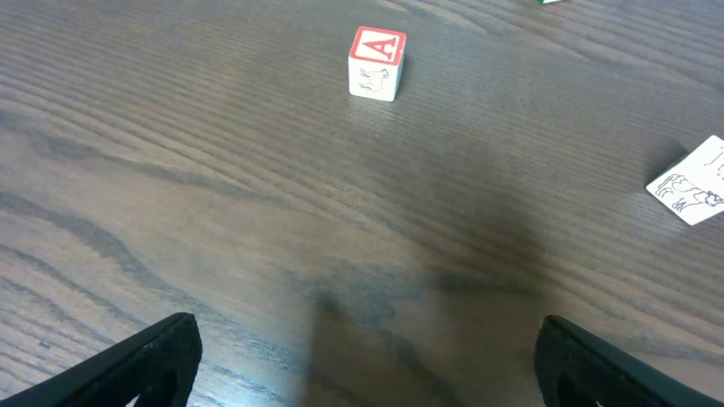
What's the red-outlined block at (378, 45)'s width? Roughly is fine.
About 3 cm.
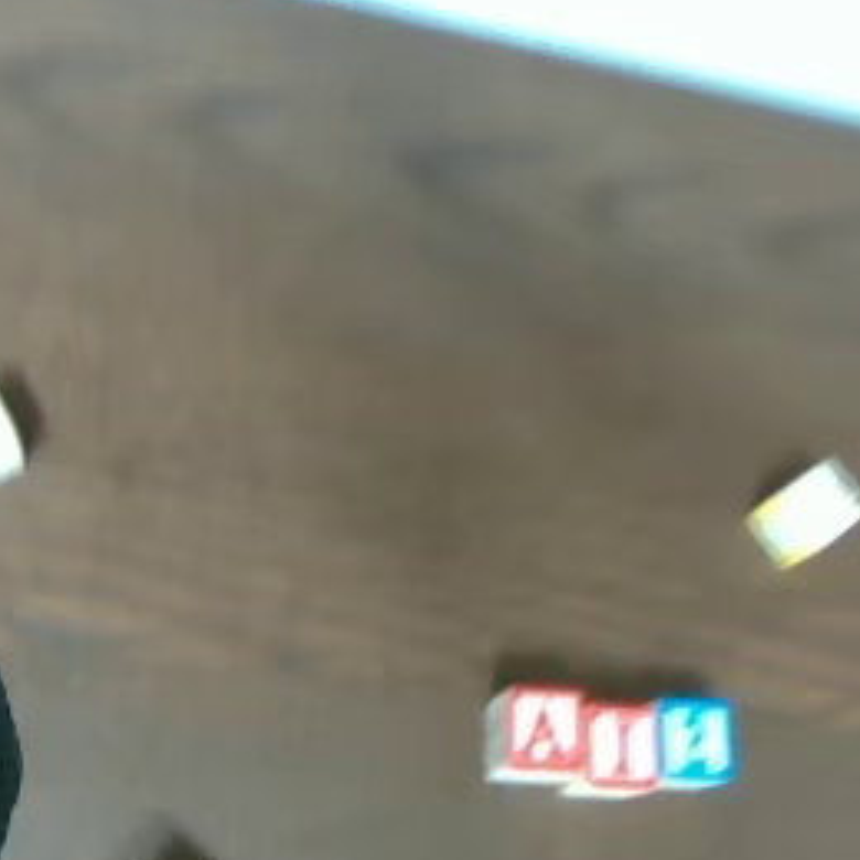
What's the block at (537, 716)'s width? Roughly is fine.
About 3 cm.
